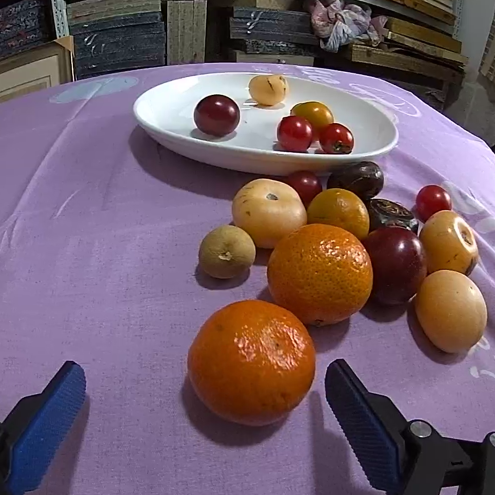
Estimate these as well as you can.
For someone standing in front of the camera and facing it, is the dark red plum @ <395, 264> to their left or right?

left

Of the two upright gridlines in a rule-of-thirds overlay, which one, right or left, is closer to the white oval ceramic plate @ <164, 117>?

left

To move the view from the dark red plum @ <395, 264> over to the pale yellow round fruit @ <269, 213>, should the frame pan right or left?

left

